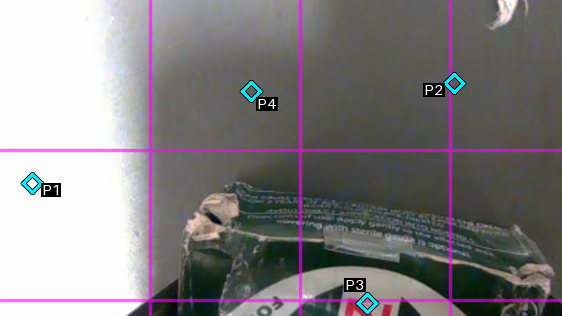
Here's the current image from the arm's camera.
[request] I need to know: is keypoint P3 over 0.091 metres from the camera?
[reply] no
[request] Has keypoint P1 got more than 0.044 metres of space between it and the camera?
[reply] yes
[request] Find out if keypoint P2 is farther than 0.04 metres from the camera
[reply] yes
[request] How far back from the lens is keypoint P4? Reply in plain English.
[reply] I'd estimate 0.093 metres.
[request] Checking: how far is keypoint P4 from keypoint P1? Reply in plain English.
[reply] They're about 0.052 metres apart.
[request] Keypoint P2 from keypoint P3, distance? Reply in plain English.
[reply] Estimated: 0.047 metres.
